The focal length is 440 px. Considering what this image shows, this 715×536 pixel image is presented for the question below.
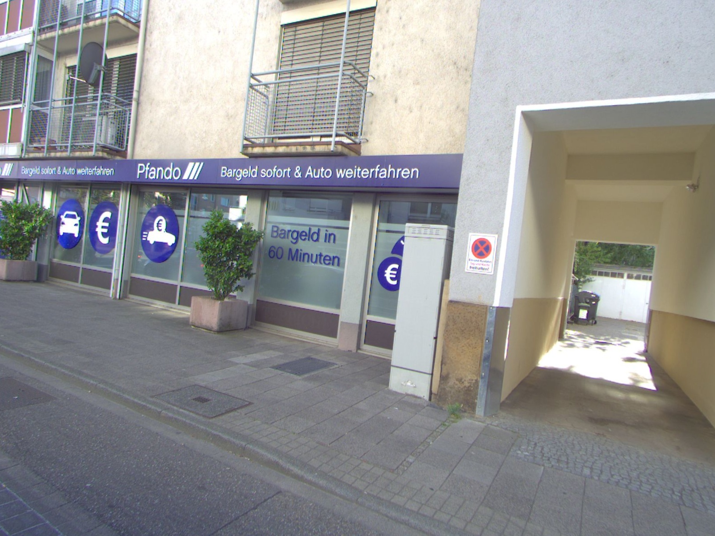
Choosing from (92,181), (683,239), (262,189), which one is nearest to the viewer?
(262,189)

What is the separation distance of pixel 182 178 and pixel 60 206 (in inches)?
200

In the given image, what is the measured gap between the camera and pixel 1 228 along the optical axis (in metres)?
12.7

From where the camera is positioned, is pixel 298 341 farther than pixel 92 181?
No

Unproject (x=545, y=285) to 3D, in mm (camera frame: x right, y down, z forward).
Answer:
(3407, 300, 7916)

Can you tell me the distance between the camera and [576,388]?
645cm

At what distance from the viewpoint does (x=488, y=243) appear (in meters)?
4.58

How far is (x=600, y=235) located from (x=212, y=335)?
11545 mm

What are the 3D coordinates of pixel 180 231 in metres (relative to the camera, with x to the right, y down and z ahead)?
(-3.59, -0.72, 9.03)

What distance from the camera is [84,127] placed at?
391 inches

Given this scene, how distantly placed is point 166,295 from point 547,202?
7.43 meters

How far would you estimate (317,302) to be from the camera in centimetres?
741

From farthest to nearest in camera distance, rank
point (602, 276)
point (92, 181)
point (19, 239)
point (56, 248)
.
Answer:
point (602, 276) > point (56, 248) > point (19, 239) > point (92, 181)

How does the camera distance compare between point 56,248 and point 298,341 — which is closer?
point 298,341

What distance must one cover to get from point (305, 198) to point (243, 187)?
1.33 meters

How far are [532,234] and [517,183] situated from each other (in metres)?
1.60

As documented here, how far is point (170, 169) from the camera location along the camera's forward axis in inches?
334

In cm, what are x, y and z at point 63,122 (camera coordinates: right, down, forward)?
(-746, -354, 1143)

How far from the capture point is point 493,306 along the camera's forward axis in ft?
14.9

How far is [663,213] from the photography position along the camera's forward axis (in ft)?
40.2

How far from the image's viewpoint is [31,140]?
1088 centimetres

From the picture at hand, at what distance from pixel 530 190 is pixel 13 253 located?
11.9 meters

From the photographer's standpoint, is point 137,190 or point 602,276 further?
point 602,276
